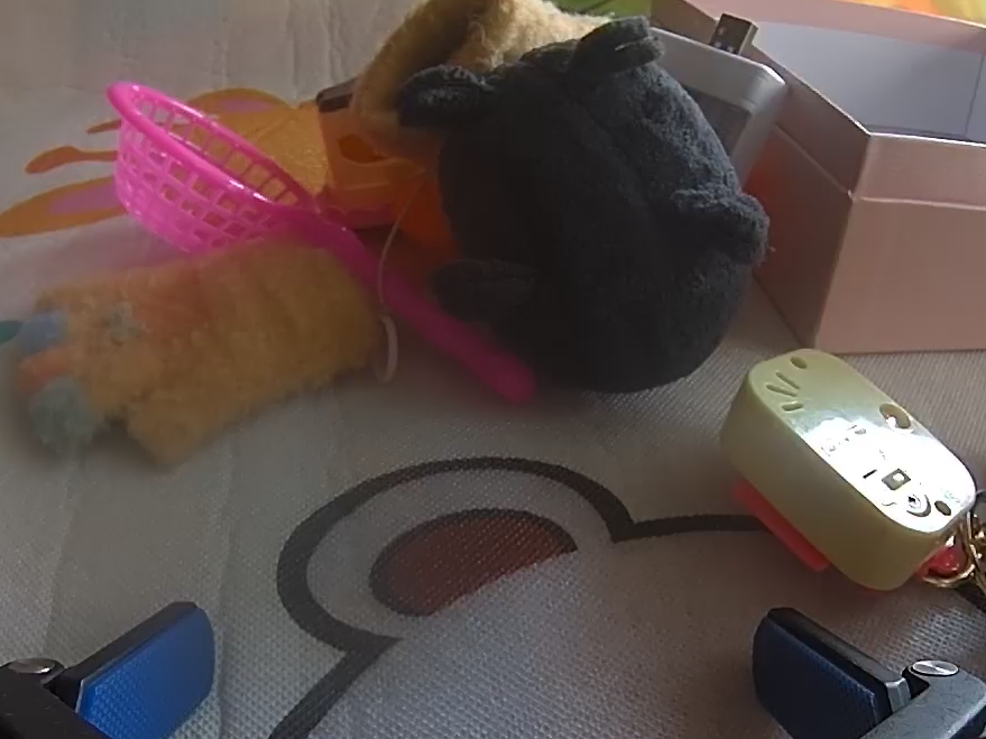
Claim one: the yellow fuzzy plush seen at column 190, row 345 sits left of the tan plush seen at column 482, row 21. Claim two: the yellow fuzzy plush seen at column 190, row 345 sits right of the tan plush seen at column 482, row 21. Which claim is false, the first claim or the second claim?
the second claim
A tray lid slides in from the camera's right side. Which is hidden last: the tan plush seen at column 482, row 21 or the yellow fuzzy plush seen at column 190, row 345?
the yellow fuzzy plush
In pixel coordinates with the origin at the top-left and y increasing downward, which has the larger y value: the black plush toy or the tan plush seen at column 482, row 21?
the black plush toy
